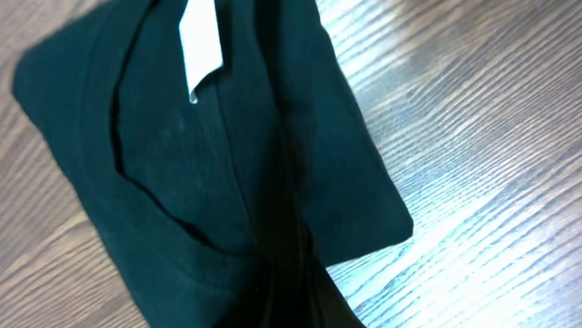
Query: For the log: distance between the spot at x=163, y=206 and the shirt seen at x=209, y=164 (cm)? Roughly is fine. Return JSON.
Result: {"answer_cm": 5}
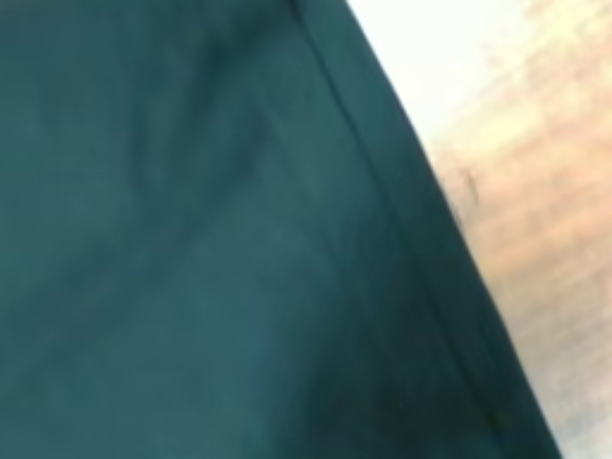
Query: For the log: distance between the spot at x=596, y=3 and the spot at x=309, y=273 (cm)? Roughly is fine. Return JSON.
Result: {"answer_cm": 10}
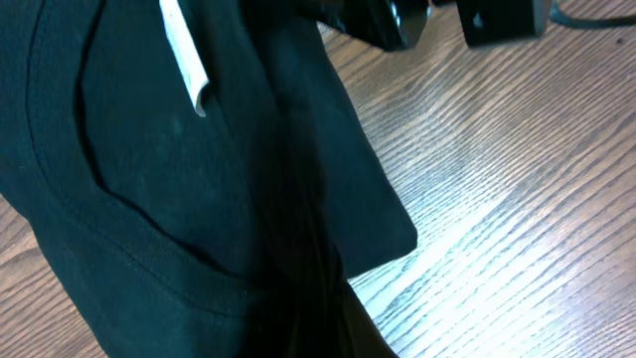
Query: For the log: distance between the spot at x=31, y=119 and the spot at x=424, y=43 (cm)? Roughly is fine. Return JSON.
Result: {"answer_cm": 23}
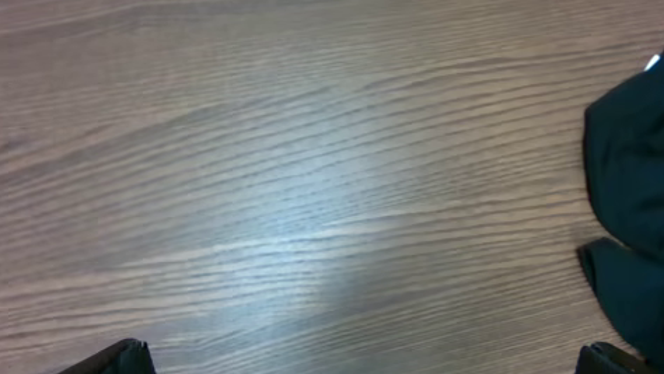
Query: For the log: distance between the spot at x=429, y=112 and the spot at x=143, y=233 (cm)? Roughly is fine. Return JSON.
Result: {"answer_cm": 27}
